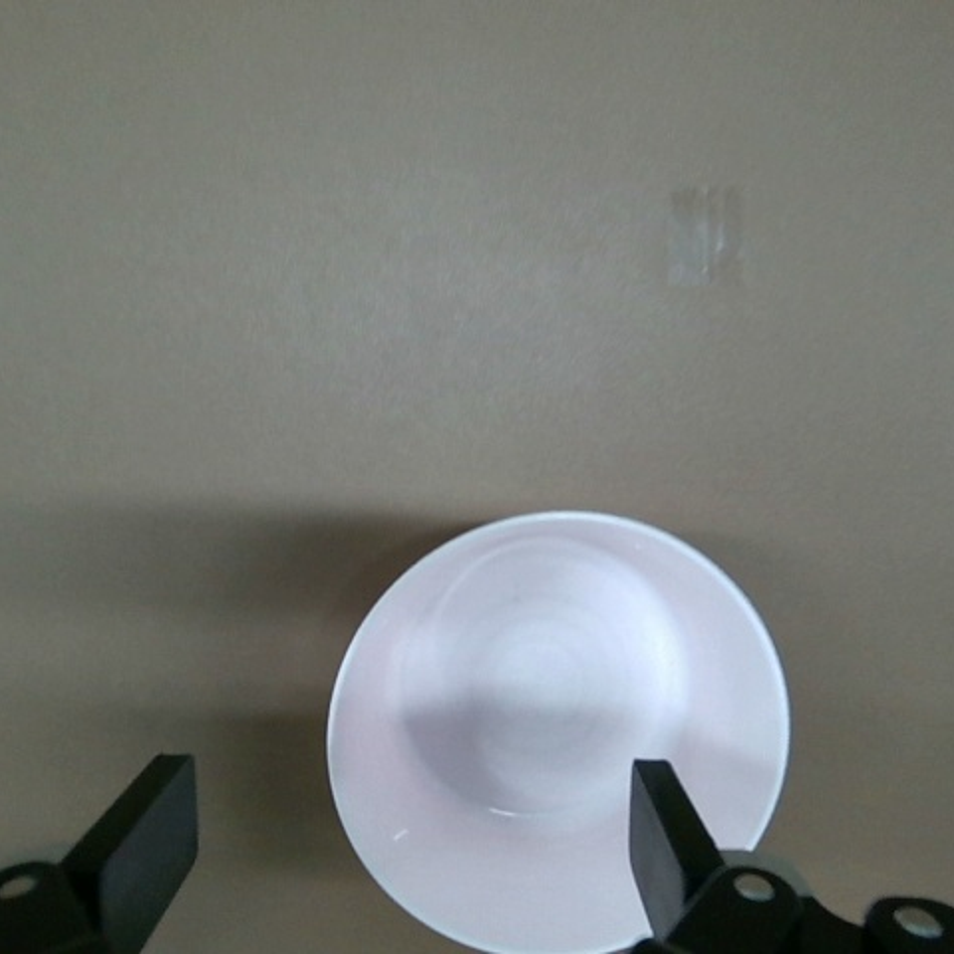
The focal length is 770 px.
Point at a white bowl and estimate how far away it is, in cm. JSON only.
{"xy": [551, 650], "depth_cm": 23.9}
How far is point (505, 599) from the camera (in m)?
0.24
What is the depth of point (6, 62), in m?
0.22
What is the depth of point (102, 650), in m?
0.23
